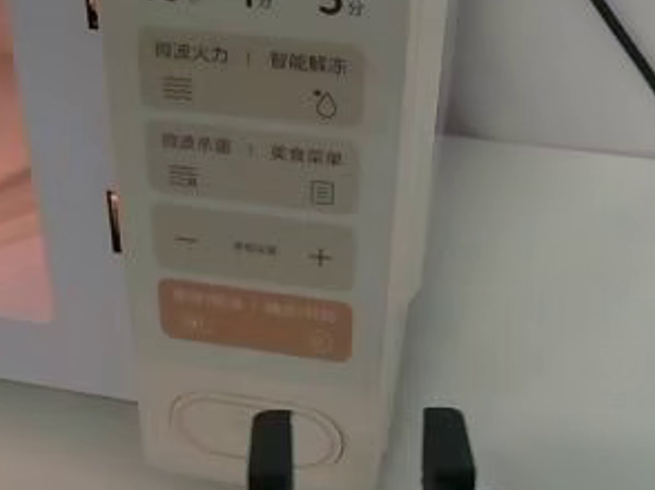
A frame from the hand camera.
Let me know the depth of the button at column 217, row 430.
Answer:
Estimated at 296 mm.
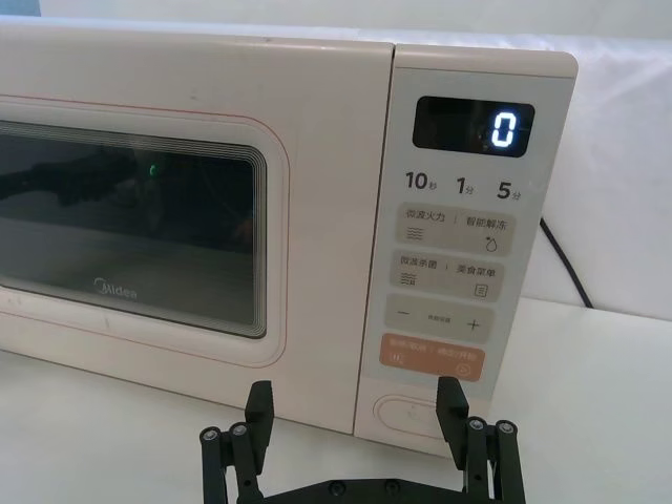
Let me know the depth of the button at column 408, row 412.
Answer:
Estimated at 261 mm.
